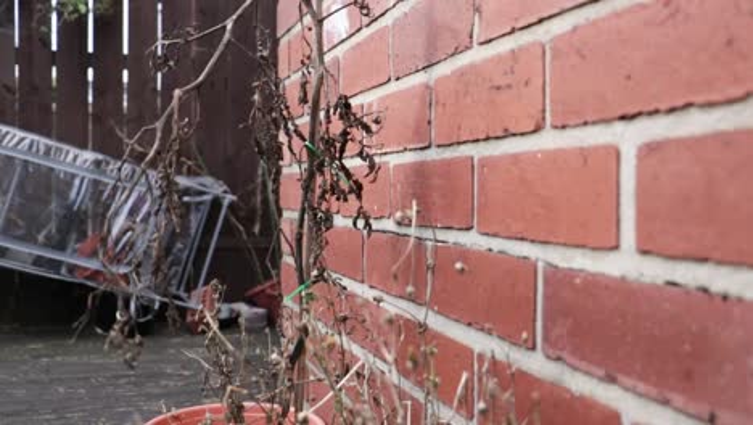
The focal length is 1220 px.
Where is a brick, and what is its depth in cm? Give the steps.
Location: (551, 197)
Endpoints: (480, 195), (617, 197)
Size in pixels = √((617 − 480)² + (197 − 195)²) = 137 px
Actual size ≈ 9.8 cm
Depth = focal length × actual size / size in pixels = 1220 × 9.8 / 137 = 87.3 cm
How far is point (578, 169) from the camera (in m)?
0.86
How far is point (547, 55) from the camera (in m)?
0.88
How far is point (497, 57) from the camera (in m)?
0.92
